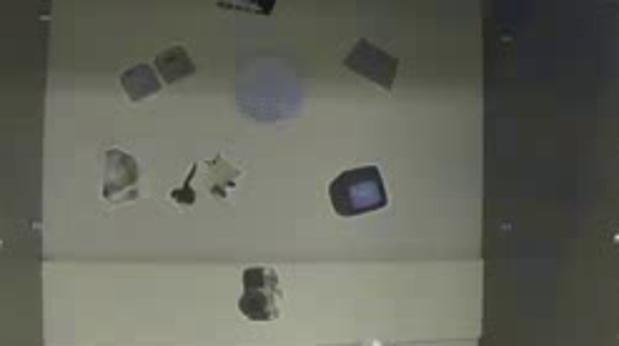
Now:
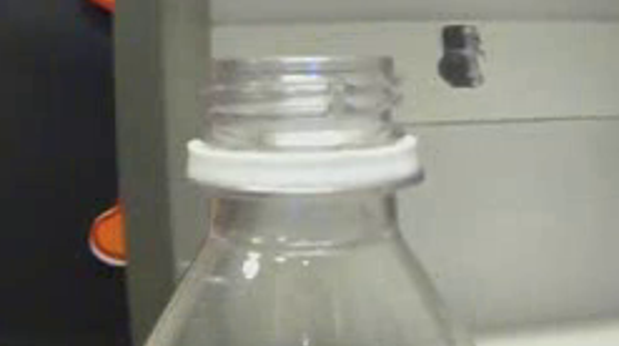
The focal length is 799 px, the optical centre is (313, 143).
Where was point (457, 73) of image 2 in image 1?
[255, 309]
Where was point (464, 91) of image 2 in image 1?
[261, 323]
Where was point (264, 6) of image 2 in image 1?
[88, 246]
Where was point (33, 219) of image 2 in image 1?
out of view
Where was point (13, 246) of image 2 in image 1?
out of view
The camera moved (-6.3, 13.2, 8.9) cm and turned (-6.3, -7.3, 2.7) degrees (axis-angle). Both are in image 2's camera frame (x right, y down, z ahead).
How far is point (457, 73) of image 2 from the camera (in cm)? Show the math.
Match in image 1: (255, 309)
Lens distortion: too large to triangulate
Depth ≈ 53.8 cm
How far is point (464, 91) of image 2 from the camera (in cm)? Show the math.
Match in image 1: (261, 323)
Lens distortion: too large to triangulate
Depth ≈ 53.9 cm
